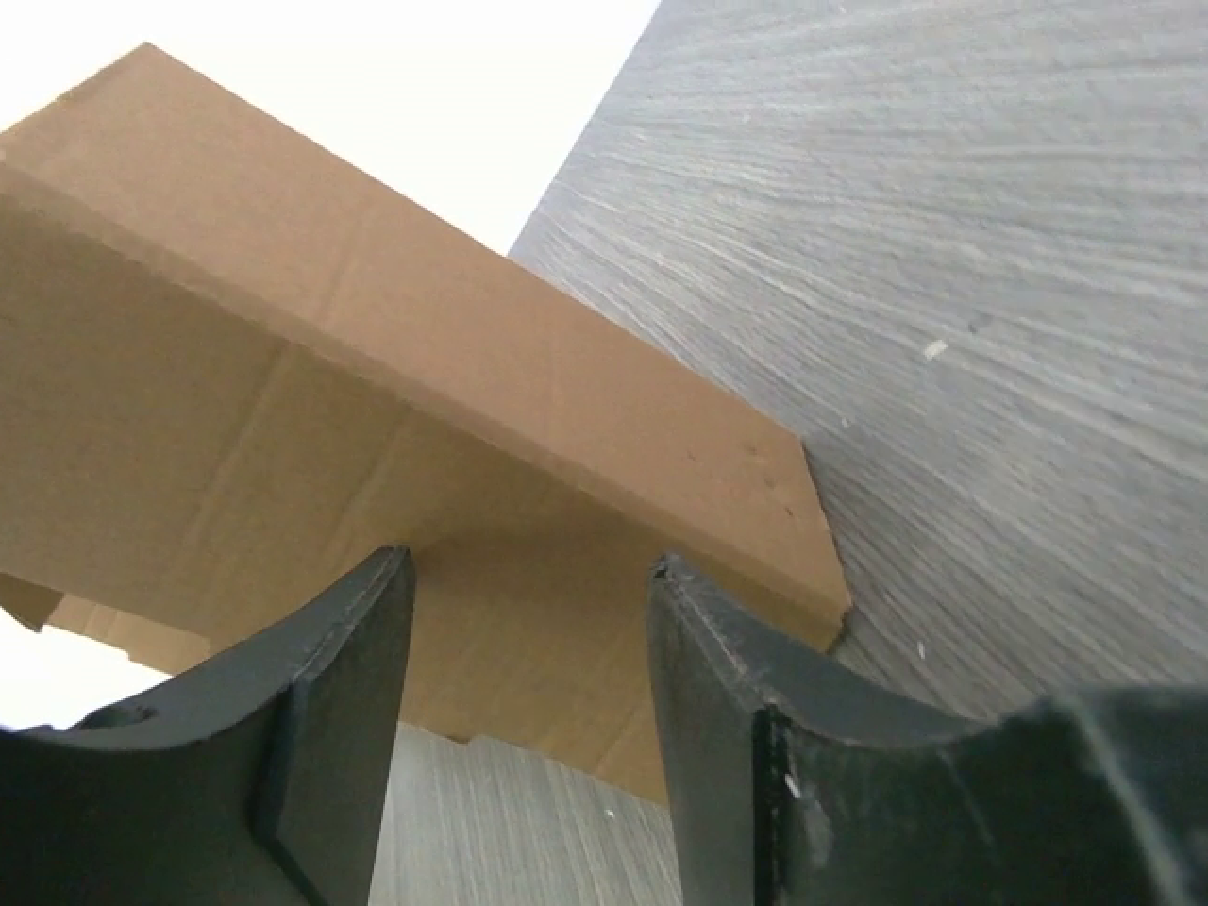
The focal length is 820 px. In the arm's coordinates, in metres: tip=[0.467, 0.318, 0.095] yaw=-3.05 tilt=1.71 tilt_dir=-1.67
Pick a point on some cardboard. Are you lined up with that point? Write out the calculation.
Cardboard: at (240, 382)
Spot straight below the gripper: (523, 561)
Gap right in the picture ≈ 0.001 m
Gap up in the picture ≈ 0.003 m
Picture right, in the arm's axes = (cos(yaw), sin(yaw)) = (cos(-3.05), sin(-3.05)) = (-0.996, -0.091)
Picture up, in the arm's axes = (-sin(yaw), cos(yaw)) = (0.091, -0.996)
Move = gap right · picture right + gap up · picture up = 0.001 · (-0.996, -0.091) + 0.003 · (0.091, -0.996) = (-0.001, -0.003) m
Target = tip + move = (0.467, 0.318) + (-0.001, -0.003) = (0.466, 0.315) m
Distance to move = √((-0.001)² + (-0.003)²) = 0.003 m
Lined up (within 0.02 m)? 0.003 < 0.02, so yes
